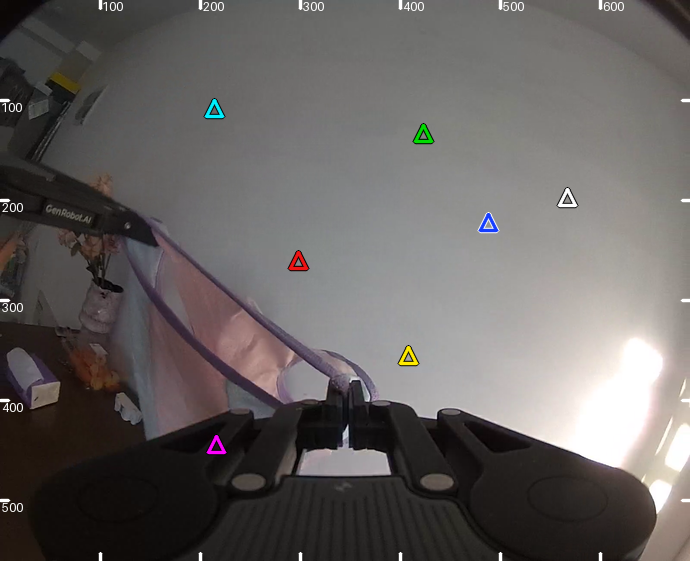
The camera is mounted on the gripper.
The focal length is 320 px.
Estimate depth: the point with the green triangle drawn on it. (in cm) 66.3
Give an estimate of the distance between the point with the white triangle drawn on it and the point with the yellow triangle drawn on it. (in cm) 50.7
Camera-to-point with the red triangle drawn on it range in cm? 71.7
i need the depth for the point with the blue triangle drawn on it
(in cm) 60.5
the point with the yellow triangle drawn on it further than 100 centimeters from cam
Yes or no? No
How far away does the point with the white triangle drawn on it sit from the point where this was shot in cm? 55.6
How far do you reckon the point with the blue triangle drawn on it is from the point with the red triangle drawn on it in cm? 42.6
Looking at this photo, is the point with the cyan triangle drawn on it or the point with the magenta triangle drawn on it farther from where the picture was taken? point with the cyan triangle drawn on it
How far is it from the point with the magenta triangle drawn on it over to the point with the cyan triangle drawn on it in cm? 116.9
